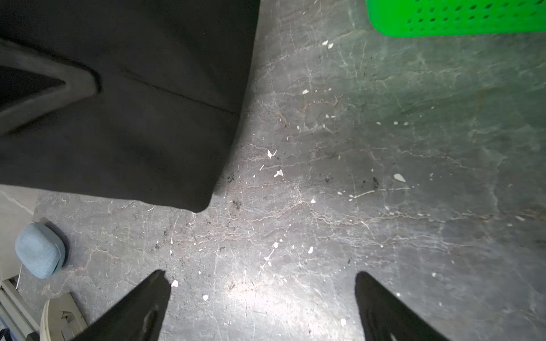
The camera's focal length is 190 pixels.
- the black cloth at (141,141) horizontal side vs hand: left
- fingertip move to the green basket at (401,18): 4 inches right, then 5 inches up, then 5 inches forward
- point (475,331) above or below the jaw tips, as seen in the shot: below
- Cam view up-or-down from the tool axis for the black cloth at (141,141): up
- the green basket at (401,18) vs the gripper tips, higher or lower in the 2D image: higher
